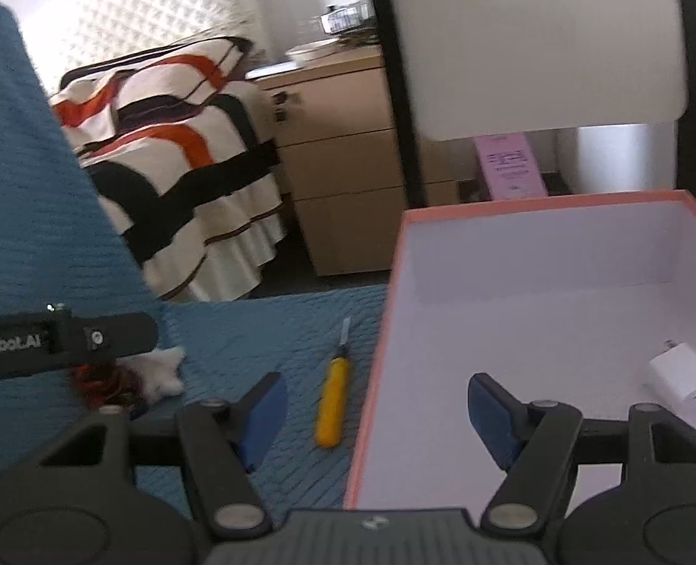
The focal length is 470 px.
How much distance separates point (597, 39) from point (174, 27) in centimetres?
122.8

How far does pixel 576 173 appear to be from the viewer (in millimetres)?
1168

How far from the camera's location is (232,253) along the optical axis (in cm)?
94.5

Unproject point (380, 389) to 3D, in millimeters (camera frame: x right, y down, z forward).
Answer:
(20, 67, 287)

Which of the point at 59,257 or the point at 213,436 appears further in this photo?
the point at 59,257

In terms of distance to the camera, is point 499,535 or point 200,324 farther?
point 200,324

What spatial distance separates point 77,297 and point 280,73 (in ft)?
2.225

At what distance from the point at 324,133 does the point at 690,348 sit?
0.877 m

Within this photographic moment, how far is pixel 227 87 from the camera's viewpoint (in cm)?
108.6

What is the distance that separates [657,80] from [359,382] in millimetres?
430

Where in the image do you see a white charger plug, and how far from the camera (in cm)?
[685, 376], 30.8 cm

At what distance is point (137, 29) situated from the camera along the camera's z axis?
46.45 inches

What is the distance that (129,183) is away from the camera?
69.8cm

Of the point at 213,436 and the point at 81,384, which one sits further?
the point at 81,384

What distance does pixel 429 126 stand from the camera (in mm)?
433

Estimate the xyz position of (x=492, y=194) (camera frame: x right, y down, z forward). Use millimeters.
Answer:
(395, -241, 1218)

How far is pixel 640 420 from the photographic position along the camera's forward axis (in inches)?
2.97

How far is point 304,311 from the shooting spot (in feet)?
1.822
